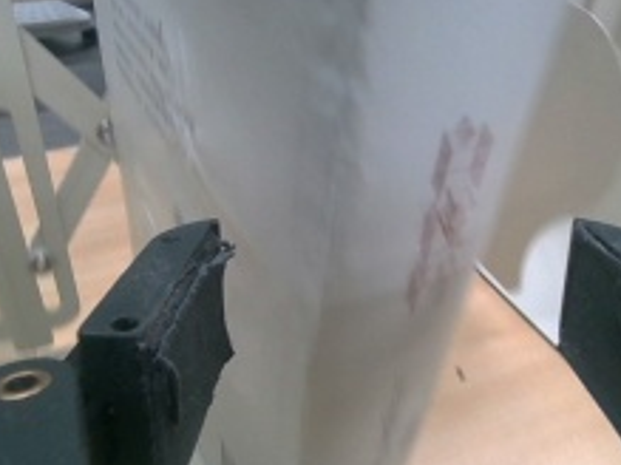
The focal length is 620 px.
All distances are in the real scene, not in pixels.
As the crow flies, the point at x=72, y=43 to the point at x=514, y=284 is 179 cm.
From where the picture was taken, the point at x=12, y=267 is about 24 cm away.
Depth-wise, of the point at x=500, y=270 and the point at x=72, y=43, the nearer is the point at x=500, y=270.
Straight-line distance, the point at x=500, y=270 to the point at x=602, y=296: 22 cm.
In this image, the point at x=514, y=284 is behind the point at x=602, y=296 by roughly 23 cm.
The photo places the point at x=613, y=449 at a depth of 25 cm.
